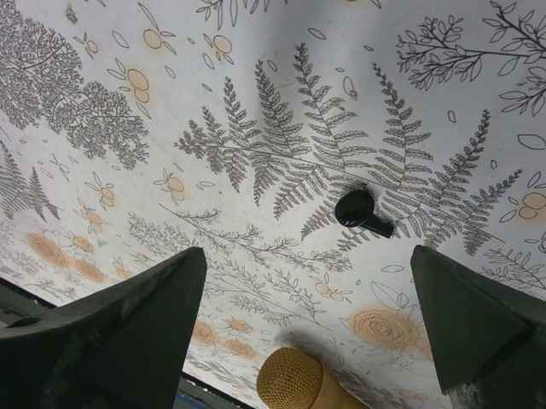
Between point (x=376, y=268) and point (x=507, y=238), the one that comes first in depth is point (x=507, y=238).
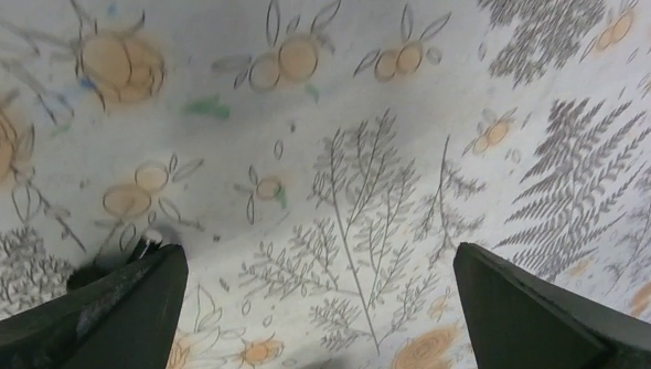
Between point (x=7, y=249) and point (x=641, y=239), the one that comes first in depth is point (x=7, y=249).
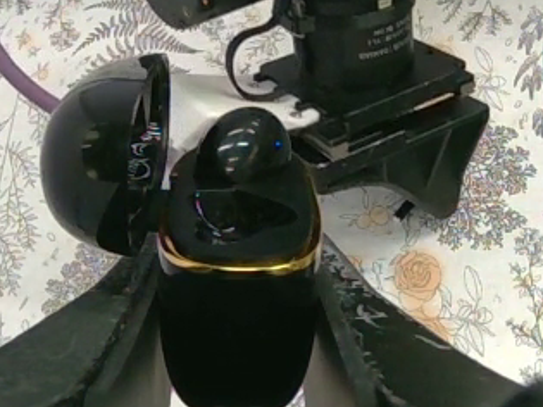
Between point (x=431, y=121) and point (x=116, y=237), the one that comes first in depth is point (x=116, y=237).
